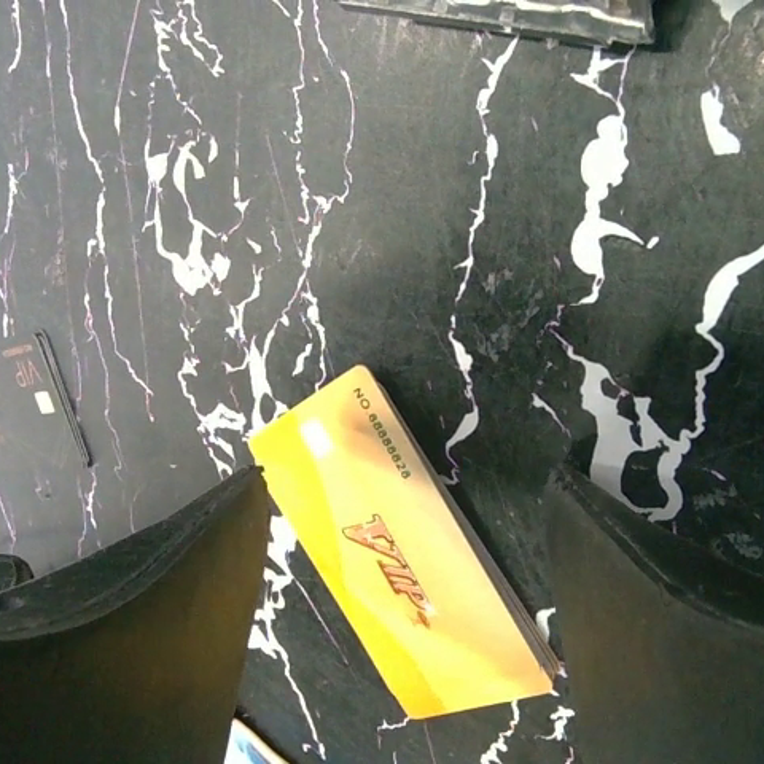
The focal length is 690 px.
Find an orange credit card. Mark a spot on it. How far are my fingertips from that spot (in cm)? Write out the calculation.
Where the fingertips would meet: pixel (404, 477), depth ≈ 14.9 cm
Orange credit card: pixel (438, 616), depth ≈ 17.7 cm
Forward = object depth − fingertip depth = 17.7 − 14.9 = 2.8 cm
Right of the fingertips ≈ 0.8 cm
Down from the fingertips ≈ 3.9 cm
Straight-line distance = √(forward² + right² + down²) = √(2.8² + 0.8² + 3.9²) = 4.9 cm
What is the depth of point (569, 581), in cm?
12.4
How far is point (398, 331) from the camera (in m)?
0.164
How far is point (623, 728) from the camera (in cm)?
9.2
